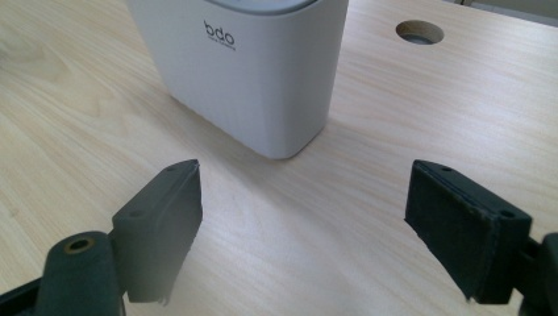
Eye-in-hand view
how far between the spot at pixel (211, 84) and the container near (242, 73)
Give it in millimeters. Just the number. 42
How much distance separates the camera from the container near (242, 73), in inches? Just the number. 5.9
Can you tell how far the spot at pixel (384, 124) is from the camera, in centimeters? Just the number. 23.0
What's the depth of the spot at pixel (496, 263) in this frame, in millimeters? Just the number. 66
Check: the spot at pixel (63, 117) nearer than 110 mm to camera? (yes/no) no
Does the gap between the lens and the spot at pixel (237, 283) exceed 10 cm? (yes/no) yes
